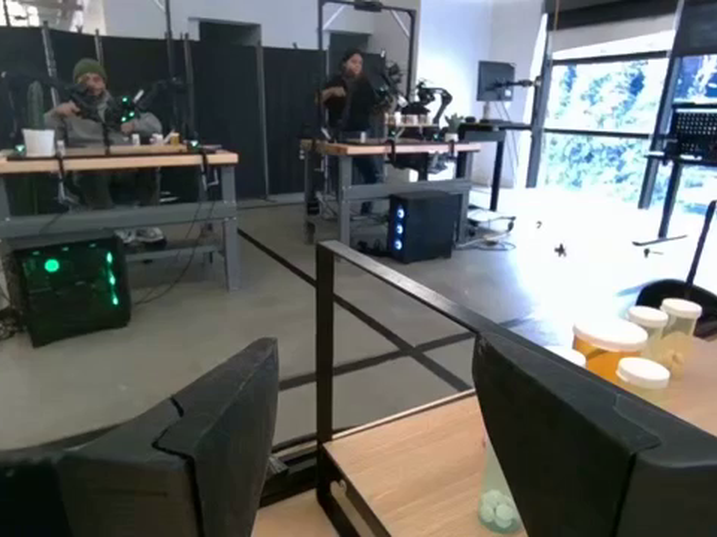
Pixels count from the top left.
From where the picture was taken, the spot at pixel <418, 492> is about 0.27 metres away.
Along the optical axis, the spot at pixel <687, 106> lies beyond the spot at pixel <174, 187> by 0.96 metres.
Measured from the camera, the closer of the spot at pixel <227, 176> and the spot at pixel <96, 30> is the spot at pixel <227, 176>.
